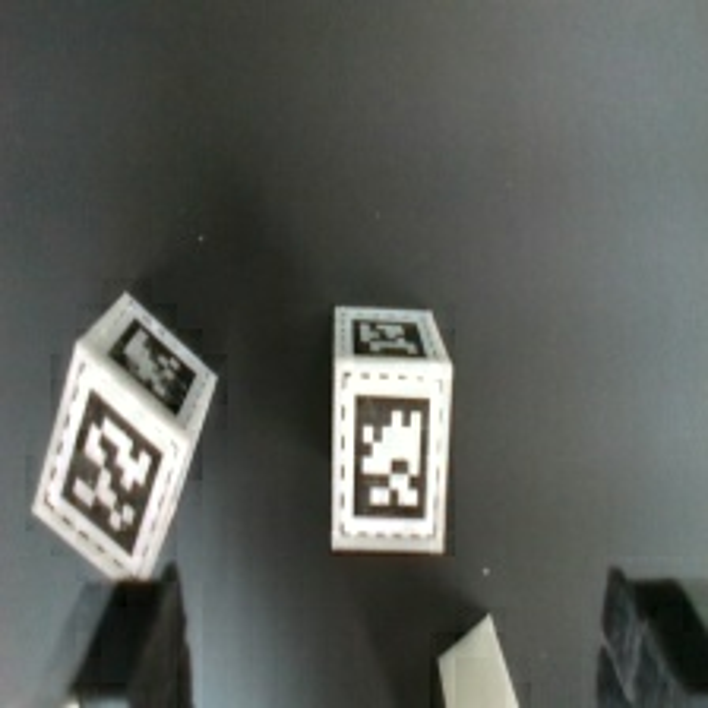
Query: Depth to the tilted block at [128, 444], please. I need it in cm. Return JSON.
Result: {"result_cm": 12.9}
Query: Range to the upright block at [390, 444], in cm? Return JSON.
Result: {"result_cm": 13.2}
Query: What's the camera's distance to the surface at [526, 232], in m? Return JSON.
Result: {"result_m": 0.153}
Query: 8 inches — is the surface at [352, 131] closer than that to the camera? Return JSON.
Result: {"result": true}
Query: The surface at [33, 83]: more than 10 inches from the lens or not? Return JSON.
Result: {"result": false}
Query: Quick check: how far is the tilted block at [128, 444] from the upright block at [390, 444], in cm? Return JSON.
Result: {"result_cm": 6.8}
